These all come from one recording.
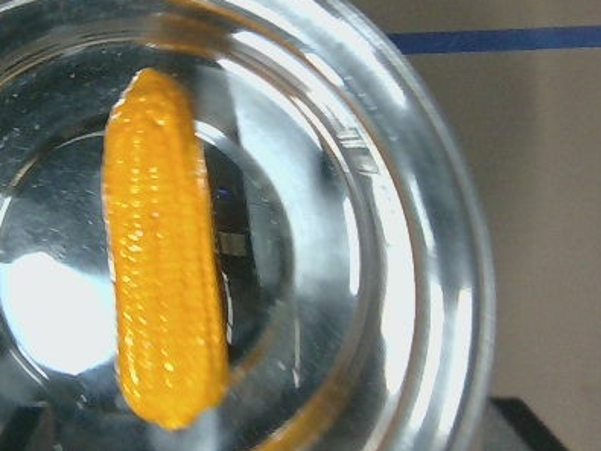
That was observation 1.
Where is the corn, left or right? left
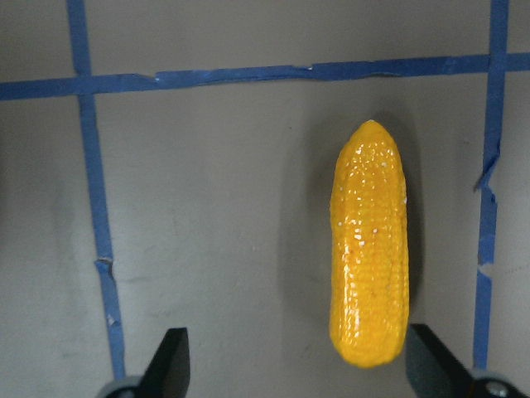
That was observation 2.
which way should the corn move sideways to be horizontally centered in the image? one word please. left
